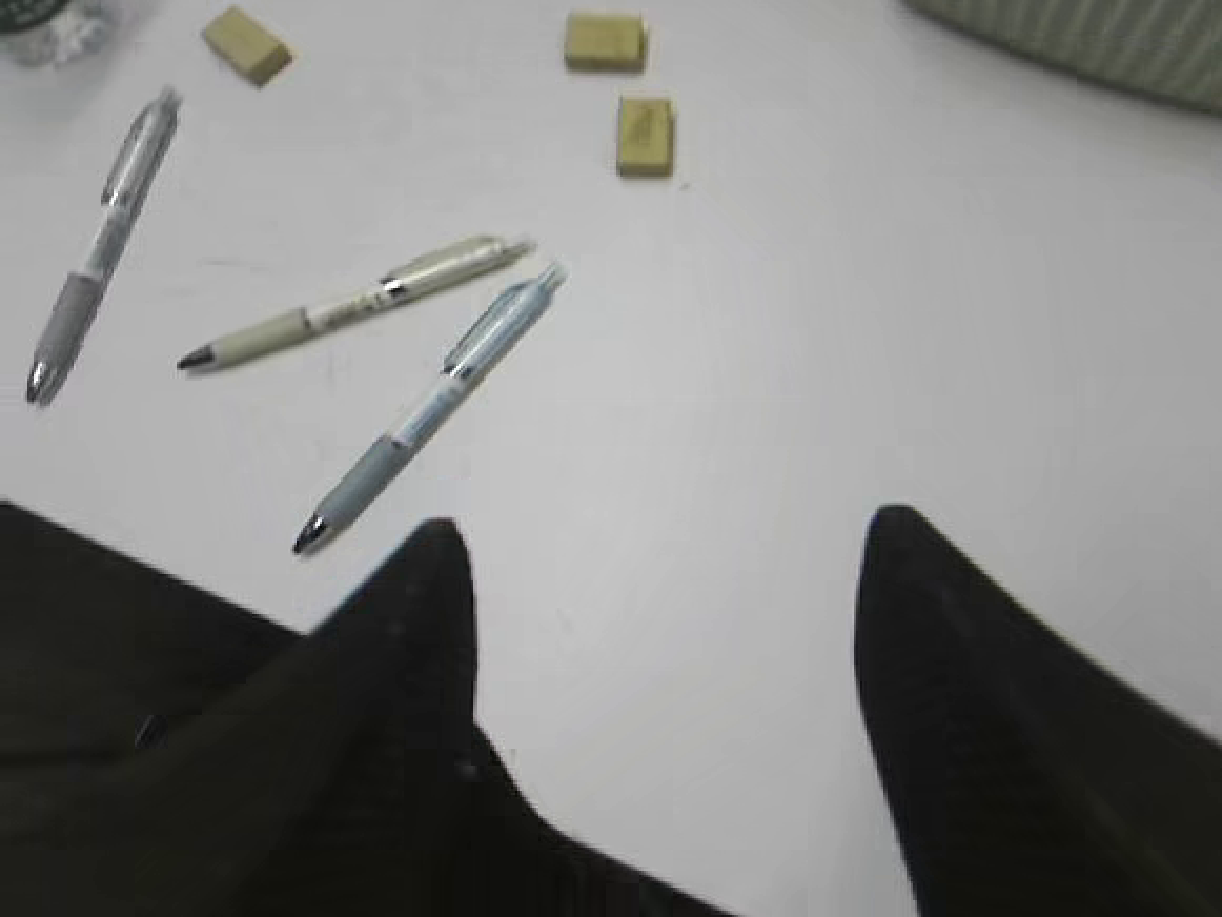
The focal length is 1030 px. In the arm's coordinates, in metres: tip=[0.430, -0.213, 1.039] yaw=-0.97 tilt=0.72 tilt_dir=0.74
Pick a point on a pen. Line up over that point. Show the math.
Pen: pixel (526, 301)
Where the gripper would land: (743, 646)
Gap right in the image: about -0.080 m
Gap up in the image: about 0.130 m
Image right, in the arm's axes = (cos(yaw), sin(yaw)) = (cos(-0.97), sin(-0.97)) = (0.565, -0.825)
Image up, in the arm's axes = (-sin(yaw), cos(yaw)) = (0.825, 0.565)
Move = gap right * image right + gap up * image up = -0.080 * (0.565, -0.825) + 0.130 * (0.825, 0.565) = (0.062, 0.139) m
New position = tip + move = (0.430, -0.213) + (0.062, 0.139) = (0.492, -0.074) m
Distance to move = sqrt(0.062^2 + 0.139^2) = 0.152 m
Lined up already (within 0.02 m)? 0.152 >= 0.02, so no
